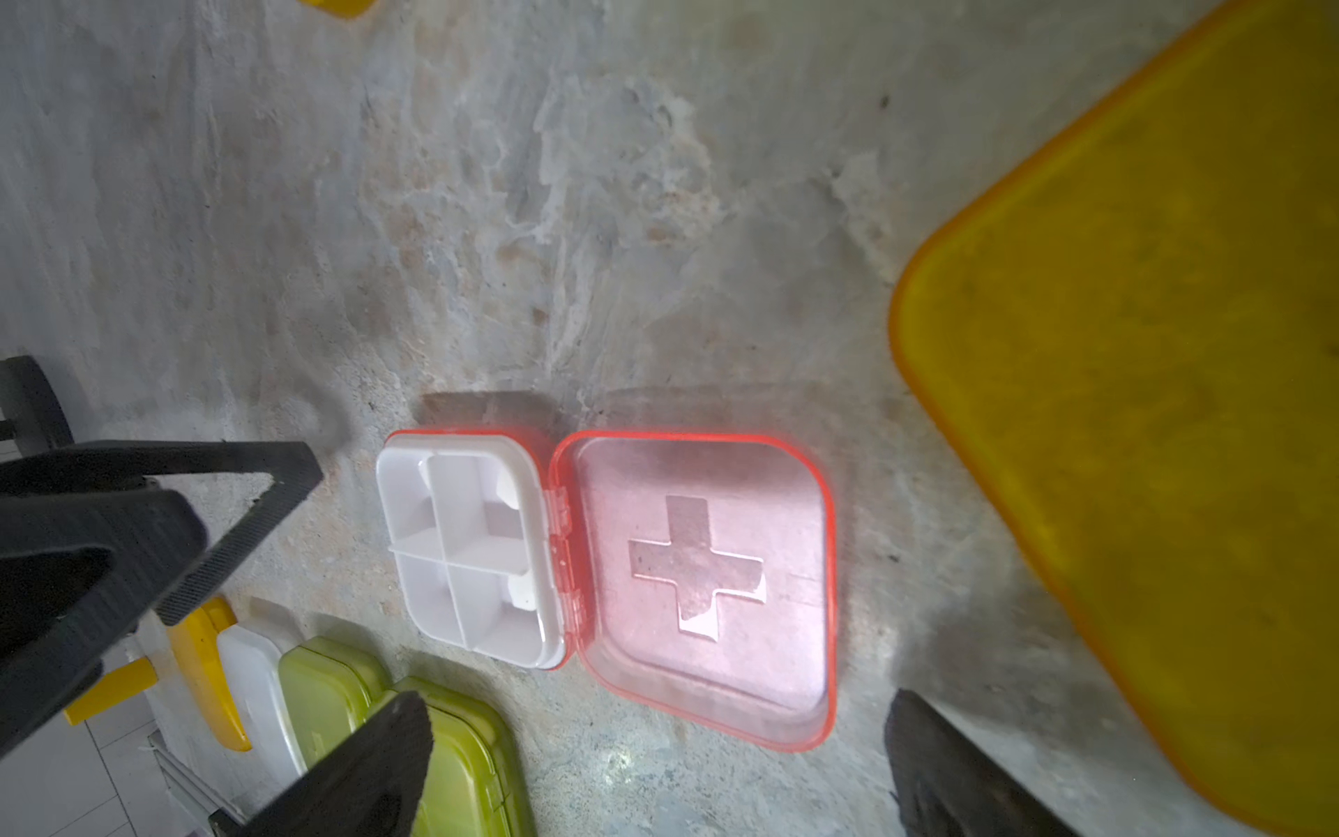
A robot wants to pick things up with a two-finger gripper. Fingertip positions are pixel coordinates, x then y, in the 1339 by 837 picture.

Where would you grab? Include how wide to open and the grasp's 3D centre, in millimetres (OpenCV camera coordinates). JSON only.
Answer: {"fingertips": [[451, 407], [494, 665]], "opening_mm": 89, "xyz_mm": [-59, 32, 161]}

